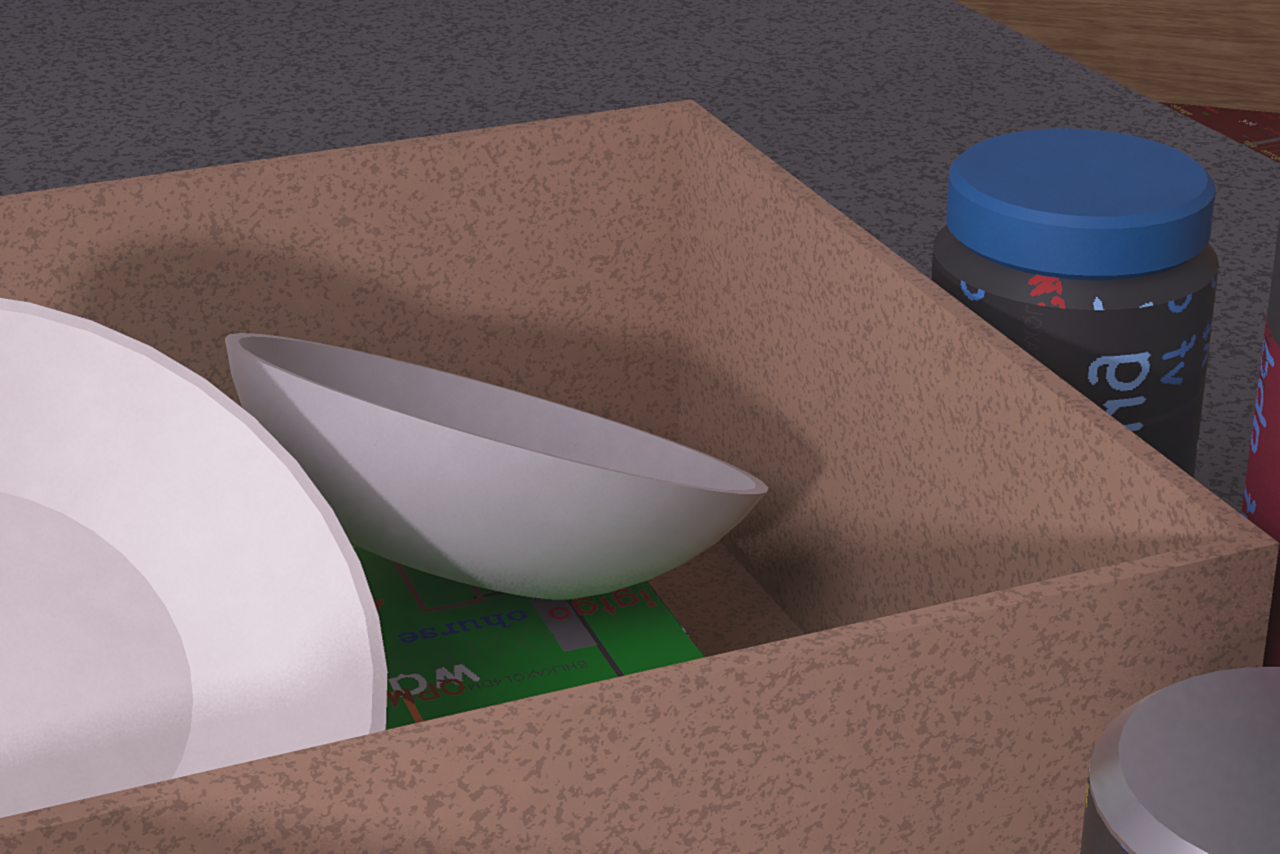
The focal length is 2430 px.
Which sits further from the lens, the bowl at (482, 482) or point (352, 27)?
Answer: point (352, 27)
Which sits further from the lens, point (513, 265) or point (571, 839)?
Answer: point (513, 265)
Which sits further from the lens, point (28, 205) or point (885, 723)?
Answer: point (28, 205)
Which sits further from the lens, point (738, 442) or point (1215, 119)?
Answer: point (1215, 119)
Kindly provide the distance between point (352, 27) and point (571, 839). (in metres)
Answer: 0.751
